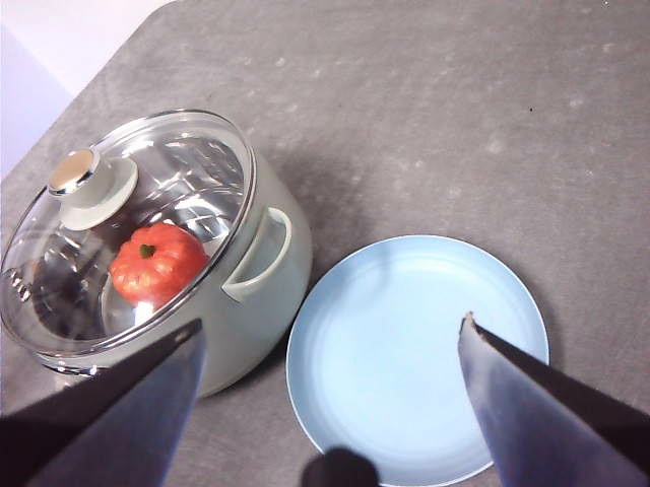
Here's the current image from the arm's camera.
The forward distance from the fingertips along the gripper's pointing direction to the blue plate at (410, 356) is 19 centimeters.
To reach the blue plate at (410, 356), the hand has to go right.
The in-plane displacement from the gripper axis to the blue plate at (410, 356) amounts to 6 centimeters to the right and 15 centimeters down.
